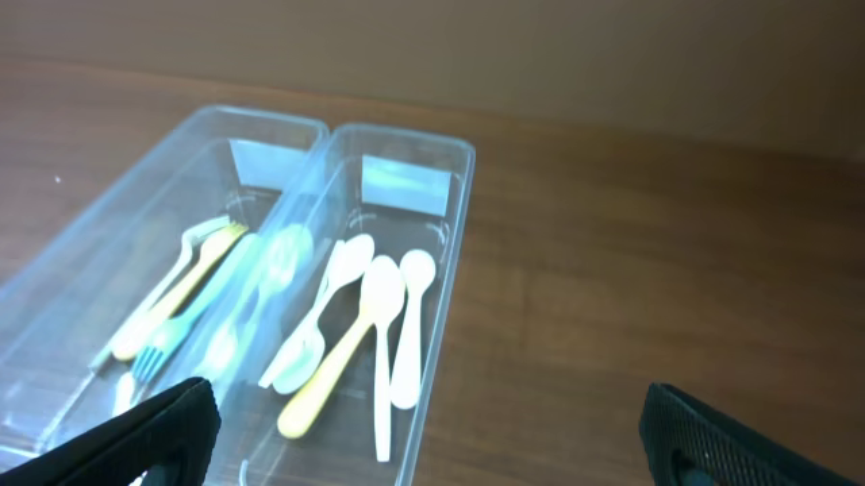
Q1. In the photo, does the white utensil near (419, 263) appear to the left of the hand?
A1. yes

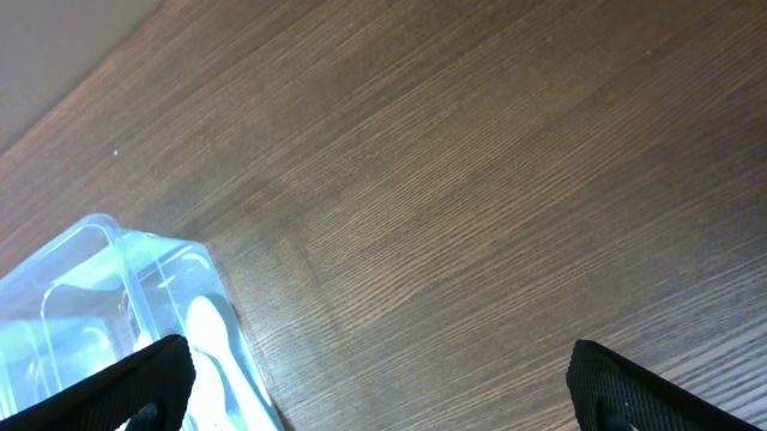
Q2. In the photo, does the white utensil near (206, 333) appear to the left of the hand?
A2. yes

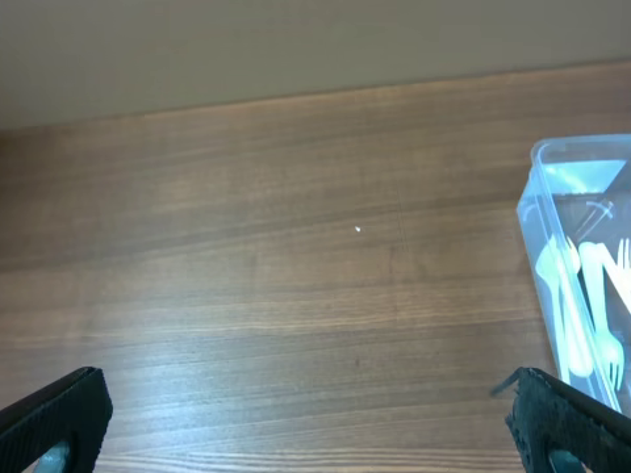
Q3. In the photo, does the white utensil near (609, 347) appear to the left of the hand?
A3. no

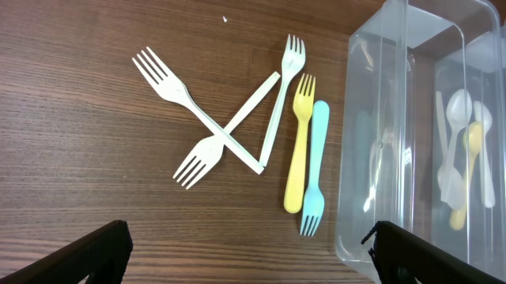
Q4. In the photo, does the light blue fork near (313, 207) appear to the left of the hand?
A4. no

